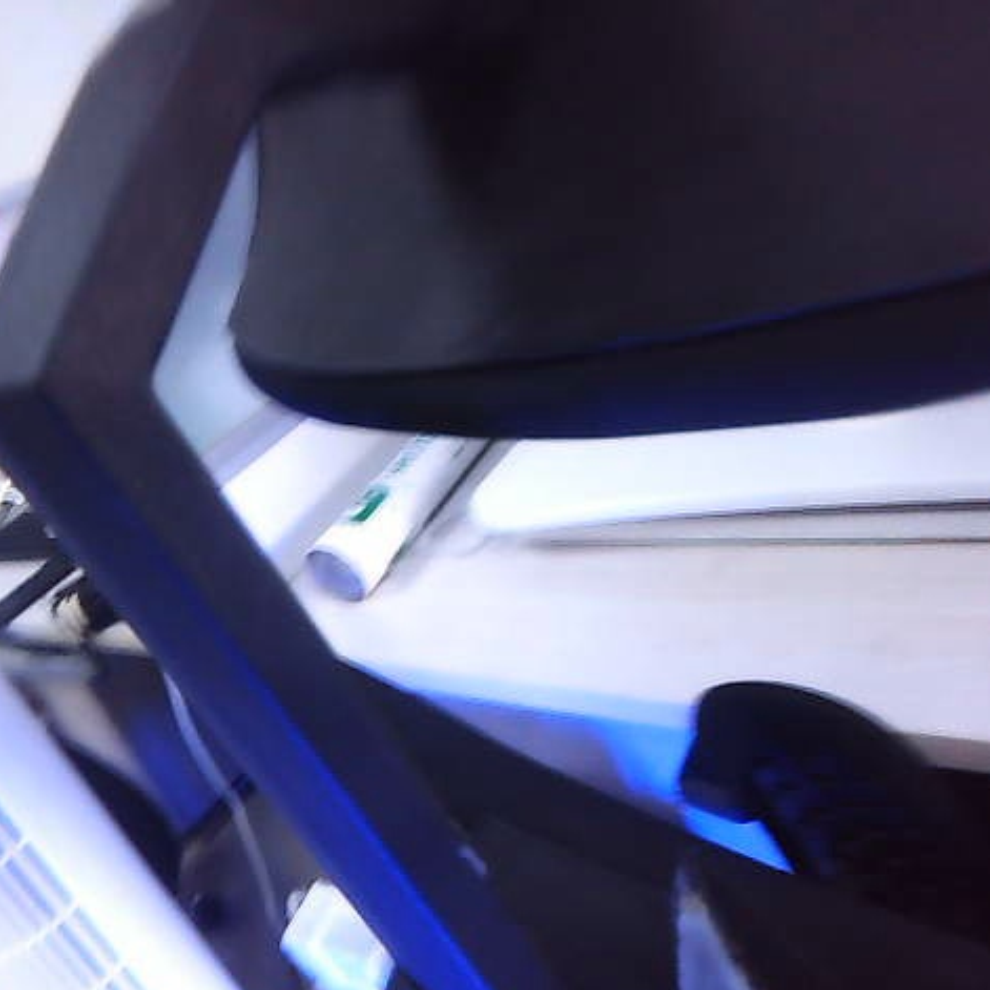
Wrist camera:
Q: How much further along its pointing direction must the tool tip go to reach the level of the post at pixel (196, 570)? Round it.
A: 4 cm
Q: For alignment with the post at pixel (196, 570), would you move the gripper left or right?
A: Left
